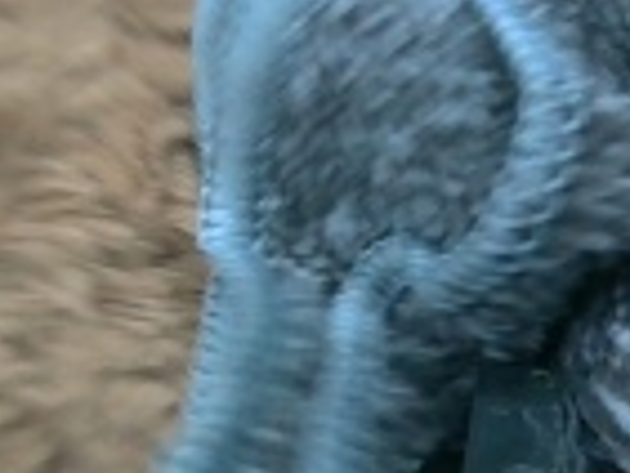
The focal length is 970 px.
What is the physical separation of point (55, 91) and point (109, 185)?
0.028 metres

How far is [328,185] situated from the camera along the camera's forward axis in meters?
0.104

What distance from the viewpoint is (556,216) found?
0.299 ft

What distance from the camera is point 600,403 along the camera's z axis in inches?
3.50

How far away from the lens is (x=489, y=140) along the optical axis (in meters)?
0.096

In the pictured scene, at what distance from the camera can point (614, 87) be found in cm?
9.7

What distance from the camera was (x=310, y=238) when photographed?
10.6 cm

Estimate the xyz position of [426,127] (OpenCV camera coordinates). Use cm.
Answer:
(1.1, -1.1, 9.9)

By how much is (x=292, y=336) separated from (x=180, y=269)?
0.361ft

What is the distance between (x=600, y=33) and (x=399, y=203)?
2.8 cm

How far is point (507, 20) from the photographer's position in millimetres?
99

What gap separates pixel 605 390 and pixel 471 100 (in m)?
0.032

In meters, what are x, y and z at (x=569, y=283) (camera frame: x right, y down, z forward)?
(0.025, 0.004, 0.094)

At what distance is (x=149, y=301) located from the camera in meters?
0.209

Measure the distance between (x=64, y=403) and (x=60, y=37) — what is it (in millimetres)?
90

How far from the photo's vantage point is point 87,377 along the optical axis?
0.202 metres

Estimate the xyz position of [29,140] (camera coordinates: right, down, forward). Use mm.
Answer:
(-59, -20, 232)

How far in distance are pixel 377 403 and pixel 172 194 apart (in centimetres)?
13.1
